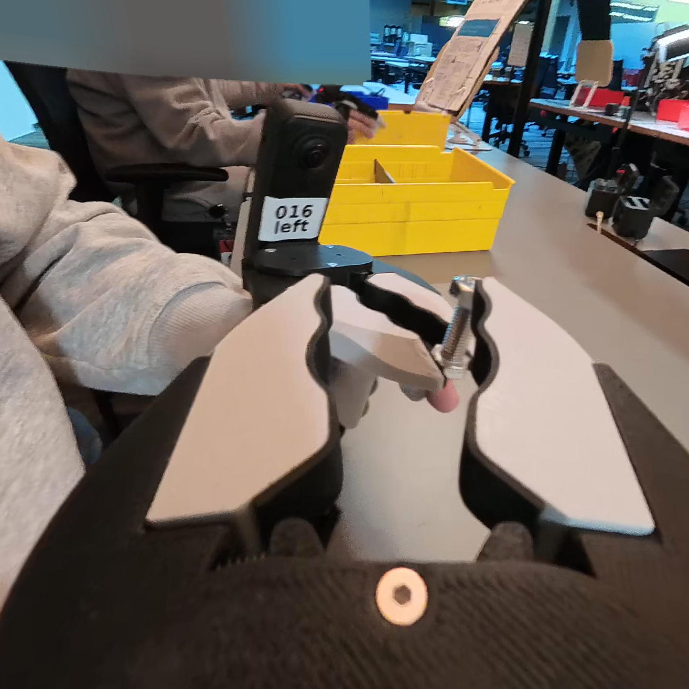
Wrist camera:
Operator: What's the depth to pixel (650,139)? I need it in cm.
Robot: 189 cm.
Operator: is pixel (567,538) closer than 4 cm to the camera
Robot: Nope.
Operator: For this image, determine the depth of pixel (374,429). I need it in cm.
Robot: 32 cm.
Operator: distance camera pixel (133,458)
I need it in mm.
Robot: 79 mm.
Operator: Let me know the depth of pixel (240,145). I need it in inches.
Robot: 38 in.
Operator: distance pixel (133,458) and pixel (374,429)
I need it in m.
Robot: 0.25 m.
